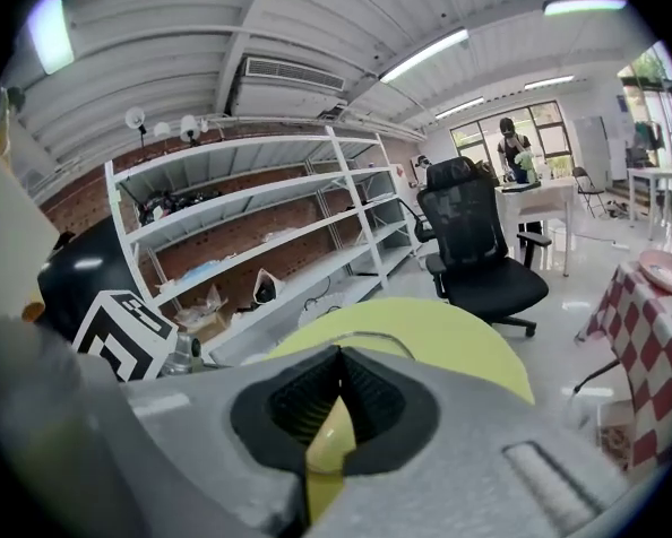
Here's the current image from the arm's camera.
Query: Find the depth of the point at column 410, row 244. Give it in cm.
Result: 264.1
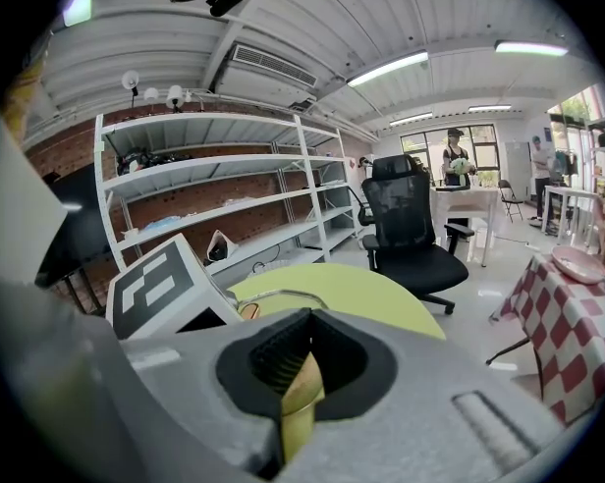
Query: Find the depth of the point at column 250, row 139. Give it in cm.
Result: 168.1
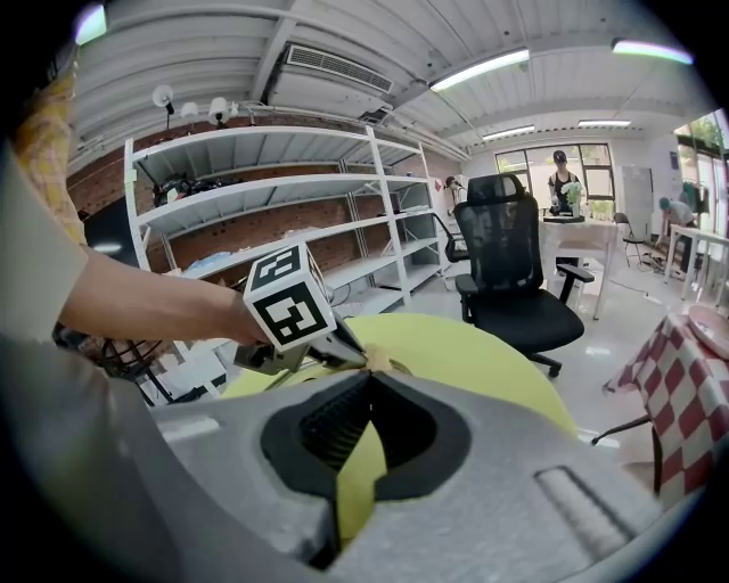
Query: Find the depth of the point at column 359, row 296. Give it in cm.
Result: 213.7
